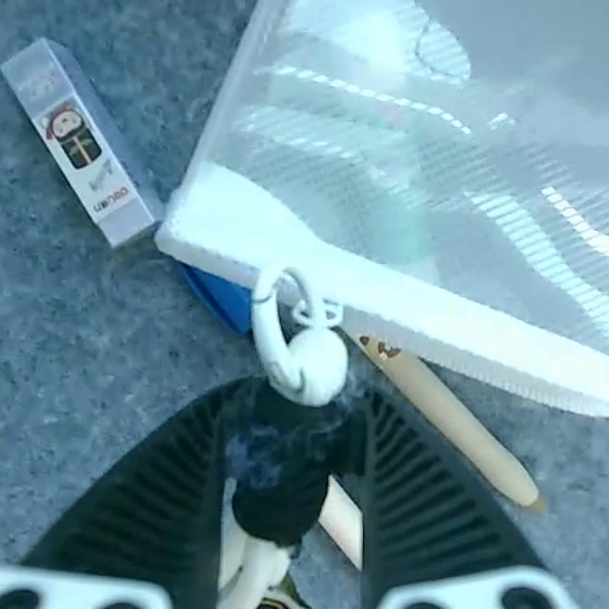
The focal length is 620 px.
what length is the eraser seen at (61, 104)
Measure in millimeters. 62 mm
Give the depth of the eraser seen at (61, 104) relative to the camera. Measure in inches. 7.1 in
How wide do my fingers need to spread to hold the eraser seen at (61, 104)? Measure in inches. 0.8 in
